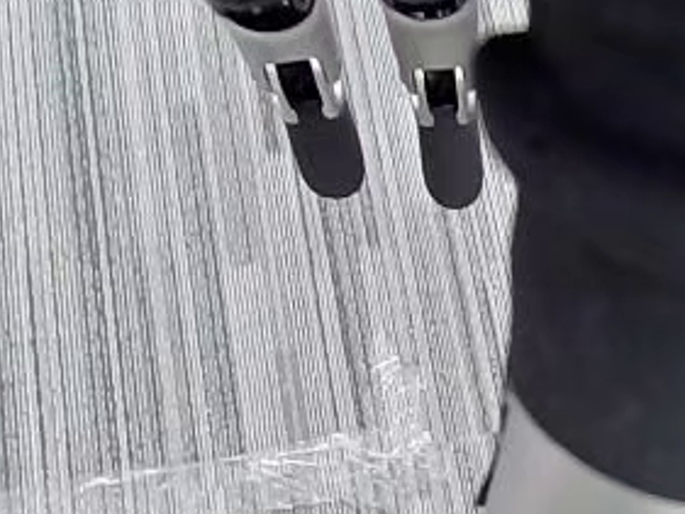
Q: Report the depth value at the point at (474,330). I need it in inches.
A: 24.1 in
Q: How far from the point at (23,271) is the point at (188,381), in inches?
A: 5.5 in
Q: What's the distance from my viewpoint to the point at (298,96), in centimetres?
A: 17.6 cm
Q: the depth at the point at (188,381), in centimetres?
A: 58.8 cm
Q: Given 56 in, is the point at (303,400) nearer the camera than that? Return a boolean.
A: True
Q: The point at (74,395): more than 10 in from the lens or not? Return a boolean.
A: True
